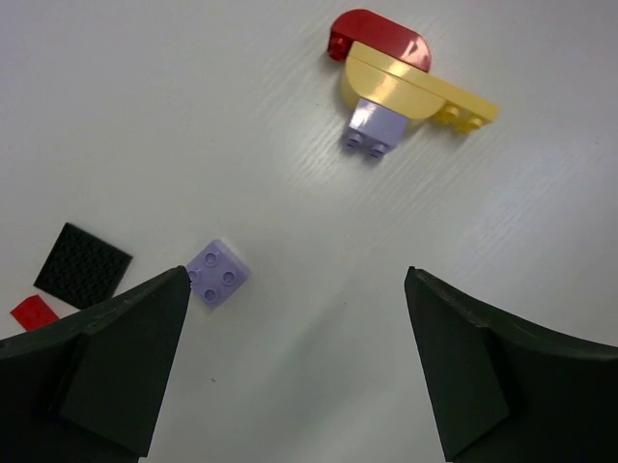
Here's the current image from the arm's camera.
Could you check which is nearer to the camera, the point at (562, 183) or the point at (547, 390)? the point at (547, 390)
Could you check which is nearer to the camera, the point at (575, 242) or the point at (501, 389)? the point at (501, 389)
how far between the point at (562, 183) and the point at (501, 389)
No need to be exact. 235mm
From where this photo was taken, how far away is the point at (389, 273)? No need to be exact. 257mm
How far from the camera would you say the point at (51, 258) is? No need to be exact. 245mm
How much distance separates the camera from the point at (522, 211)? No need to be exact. 258mm
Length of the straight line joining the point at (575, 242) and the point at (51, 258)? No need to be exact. 353mm
